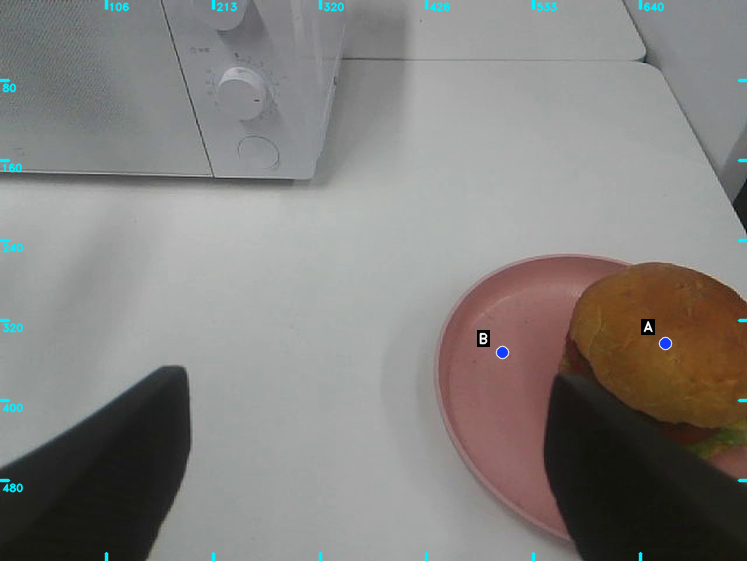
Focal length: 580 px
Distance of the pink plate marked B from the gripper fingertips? 29.4 centimetres
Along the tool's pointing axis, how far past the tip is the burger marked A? 14.2 centimetres
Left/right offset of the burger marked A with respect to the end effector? right: 14.1 centimetres
